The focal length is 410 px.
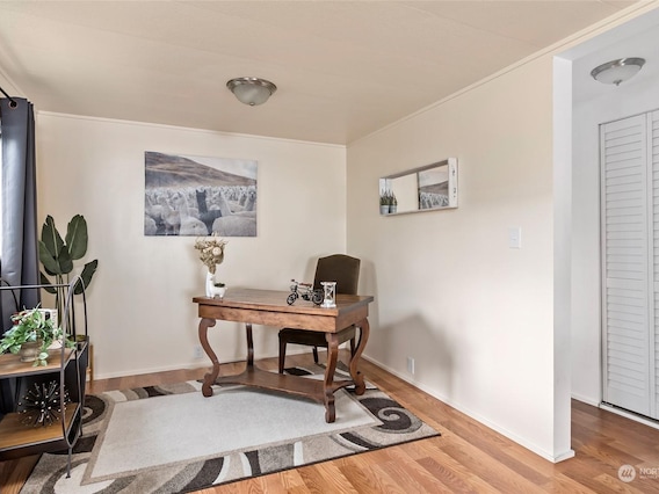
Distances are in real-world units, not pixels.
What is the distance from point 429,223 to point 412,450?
5.46ft

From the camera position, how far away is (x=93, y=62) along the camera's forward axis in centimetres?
243

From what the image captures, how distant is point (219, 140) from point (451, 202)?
2346 millimetres

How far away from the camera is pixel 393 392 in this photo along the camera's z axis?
327 centimetres

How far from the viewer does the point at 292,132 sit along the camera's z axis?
405 cm

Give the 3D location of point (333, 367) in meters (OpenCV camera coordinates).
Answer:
(0.03, 0.81, 2.76)

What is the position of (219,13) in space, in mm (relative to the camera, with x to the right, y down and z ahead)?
(-510, -1089, 1916)

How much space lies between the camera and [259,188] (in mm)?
4190

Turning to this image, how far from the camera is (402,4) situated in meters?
1.84

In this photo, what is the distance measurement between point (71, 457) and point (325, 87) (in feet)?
8.87

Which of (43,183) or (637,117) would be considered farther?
(43,183)

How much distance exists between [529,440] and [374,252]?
2.12 meters

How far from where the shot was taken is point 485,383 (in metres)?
2.73

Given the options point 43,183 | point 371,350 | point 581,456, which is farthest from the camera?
point 371,350

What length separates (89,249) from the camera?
11.8 ft

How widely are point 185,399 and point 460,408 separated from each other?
2.03m

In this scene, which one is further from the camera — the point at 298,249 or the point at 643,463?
the point at 298,249

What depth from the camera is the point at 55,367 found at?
2.02m

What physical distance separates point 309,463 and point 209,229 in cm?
243

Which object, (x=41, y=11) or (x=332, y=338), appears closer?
(x=41, y=11)

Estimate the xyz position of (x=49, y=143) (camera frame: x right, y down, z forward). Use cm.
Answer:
(-234, -87, 345)

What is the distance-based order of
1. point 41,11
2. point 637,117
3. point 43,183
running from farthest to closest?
point 43,183 → point 637,117 → point 41,11

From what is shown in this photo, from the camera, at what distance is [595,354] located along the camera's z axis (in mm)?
3090
